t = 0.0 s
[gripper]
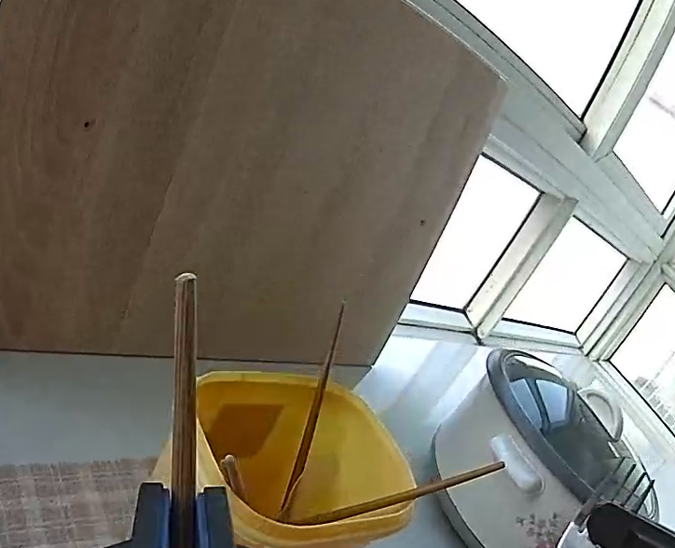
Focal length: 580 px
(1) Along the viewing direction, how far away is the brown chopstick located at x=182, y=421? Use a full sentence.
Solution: The camera's distance to the brown chopstick located at x=182, y=421 comes out to 128 mm.
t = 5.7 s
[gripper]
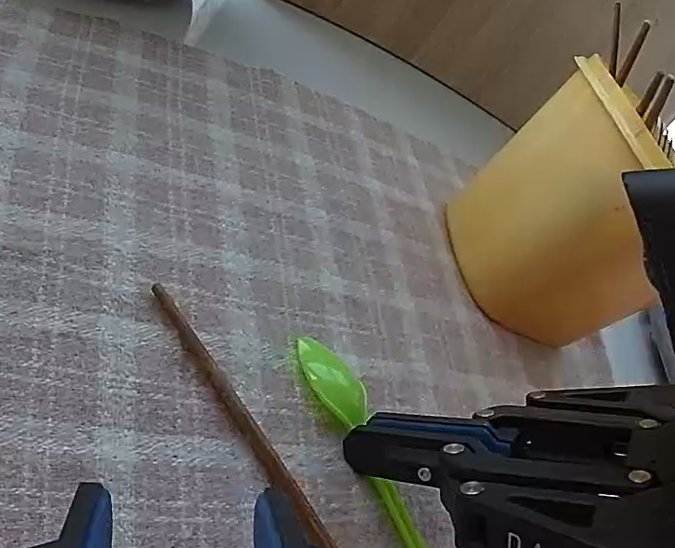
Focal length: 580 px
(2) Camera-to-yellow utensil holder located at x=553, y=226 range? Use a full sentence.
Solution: The yellow utensil holder located at x=553, y=226 lies at roughly 289 mm from the camera.
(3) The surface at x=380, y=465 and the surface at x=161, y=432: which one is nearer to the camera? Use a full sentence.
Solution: Looking at the surface at x=380, y=465 and the surface at x=161, y=432, the camera sits closer to the surface at x=161, y=432.
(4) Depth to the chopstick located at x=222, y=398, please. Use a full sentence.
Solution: The depth at the chopstick located at x=222, y=398 is 189 mm.
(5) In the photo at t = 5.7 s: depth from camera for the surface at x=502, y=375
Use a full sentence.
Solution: The depth of the surface at x=502, y=375 is 313 mm.
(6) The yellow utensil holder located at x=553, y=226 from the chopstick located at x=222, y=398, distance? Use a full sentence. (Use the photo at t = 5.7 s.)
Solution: The straight-line distance between the yellow utensil holder located at x=553, y=226 and the chopstick located at x=222, y=398 is 197 mm.
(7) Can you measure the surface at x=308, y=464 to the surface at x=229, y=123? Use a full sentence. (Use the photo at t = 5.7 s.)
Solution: The surface at x=229, y=123 lies at a distance from the surface at x=308, y=464 of about 169 mm.
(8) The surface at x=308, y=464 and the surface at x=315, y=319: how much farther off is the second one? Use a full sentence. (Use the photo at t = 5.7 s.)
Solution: Subtracting the depth of the surface at x=308, y=464 from that of the surface at x=315, y=319 gives 42 mm.
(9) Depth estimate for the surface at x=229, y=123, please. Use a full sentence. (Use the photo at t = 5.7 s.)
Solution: From where the picture was taken, the surface at x=229, y=123 is about 277 mm away.
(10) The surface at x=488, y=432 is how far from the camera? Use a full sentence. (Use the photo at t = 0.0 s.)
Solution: Measured from the camera, the surface at x=488, y=432 is 534 mm away.
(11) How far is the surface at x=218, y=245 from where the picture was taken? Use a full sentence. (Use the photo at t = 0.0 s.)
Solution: Seen from the camera, the surface at x=218, y=245 lies at a depth of 520 mm.
